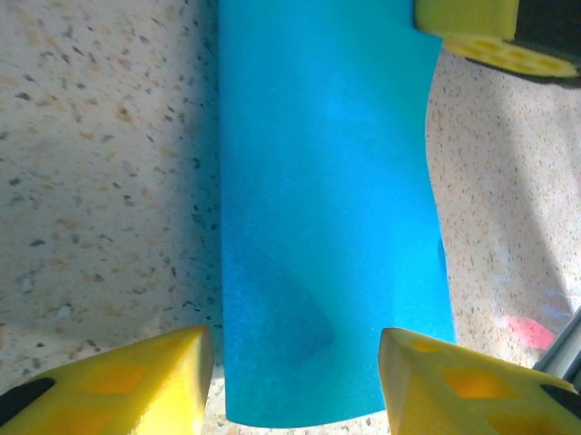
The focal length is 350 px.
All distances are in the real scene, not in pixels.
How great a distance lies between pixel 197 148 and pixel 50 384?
0.075 meters

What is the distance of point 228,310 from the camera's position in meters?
0.108

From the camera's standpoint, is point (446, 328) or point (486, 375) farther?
point (446, 328)

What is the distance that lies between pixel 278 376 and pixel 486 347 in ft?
0.586

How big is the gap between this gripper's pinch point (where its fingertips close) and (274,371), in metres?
0.024

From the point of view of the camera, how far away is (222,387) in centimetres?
11.8

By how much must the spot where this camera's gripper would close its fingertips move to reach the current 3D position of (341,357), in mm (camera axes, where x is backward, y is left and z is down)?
(-25, -16, 13)

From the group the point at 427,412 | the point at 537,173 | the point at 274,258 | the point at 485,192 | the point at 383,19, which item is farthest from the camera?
the point at 537,173

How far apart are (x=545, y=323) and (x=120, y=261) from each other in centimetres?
33.0

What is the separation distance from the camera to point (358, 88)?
0.128 metres

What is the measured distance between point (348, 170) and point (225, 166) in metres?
0.043

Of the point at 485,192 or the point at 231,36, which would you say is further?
the point at 485,192

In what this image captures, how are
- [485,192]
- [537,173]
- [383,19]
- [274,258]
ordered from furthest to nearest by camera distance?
[537,173] > [485,192] > [383,19] > [274,258]

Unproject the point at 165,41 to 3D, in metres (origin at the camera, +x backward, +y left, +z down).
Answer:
(-0.109, 0.039, -0.055)

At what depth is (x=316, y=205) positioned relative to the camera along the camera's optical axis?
119 mm

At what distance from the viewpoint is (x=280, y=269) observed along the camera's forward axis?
0.113 meters

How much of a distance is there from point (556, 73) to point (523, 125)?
0.535 ft

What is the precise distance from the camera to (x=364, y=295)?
123mm

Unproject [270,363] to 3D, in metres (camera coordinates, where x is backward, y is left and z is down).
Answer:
(-0.111, 0.006, 0.046)

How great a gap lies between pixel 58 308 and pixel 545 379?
0.364 feet

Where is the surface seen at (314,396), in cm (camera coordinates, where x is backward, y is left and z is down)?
(-11.4, -0.8, 5.8)

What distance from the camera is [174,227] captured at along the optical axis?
0.359 ft

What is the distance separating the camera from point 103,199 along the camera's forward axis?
0.321 feet

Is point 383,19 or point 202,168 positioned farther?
point 383,19

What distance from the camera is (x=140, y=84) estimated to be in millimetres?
104

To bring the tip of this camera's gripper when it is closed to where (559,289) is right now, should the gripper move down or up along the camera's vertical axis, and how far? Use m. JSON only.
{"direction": "down", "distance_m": 0.031}

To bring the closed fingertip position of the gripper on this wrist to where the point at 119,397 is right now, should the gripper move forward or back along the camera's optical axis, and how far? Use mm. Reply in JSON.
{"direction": "back", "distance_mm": 33}
